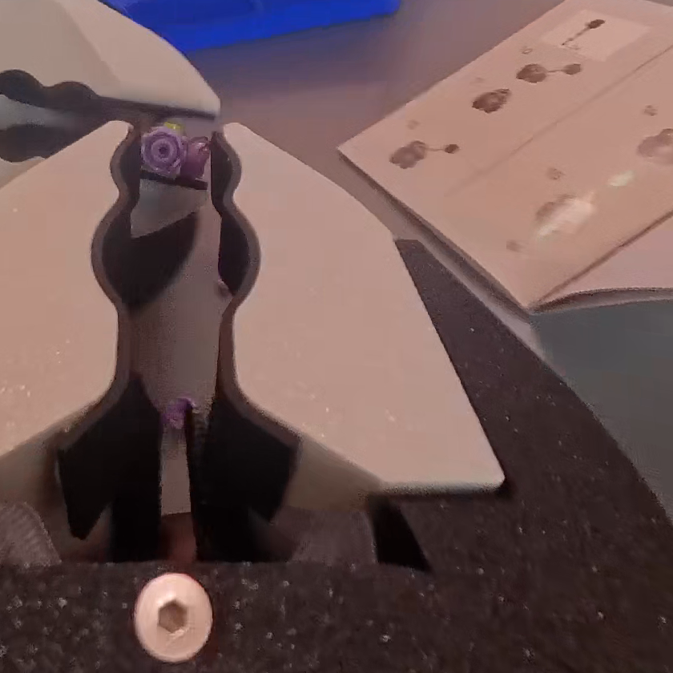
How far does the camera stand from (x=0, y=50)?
0.465 feet

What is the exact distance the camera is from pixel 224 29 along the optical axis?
311 mm

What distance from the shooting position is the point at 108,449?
7.4 centimetres

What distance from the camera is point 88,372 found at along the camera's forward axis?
0.073 meters

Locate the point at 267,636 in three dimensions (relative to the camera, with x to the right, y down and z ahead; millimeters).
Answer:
(-7, 22, 56)

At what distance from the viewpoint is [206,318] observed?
0.750 ft

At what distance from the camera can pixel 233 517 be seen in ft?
0.609

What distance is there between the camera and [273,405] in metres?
0.075

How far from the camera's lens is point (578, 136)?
21.9 centimetres

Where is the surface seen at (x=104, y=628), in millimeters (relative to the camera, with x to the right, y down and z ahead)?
(-19, 22, 54)

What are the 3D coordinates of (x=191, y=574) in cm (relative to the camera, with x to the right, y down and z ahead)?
(-1.3, 1.9, 5.8)

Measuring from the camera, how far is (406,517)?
0.071 metres
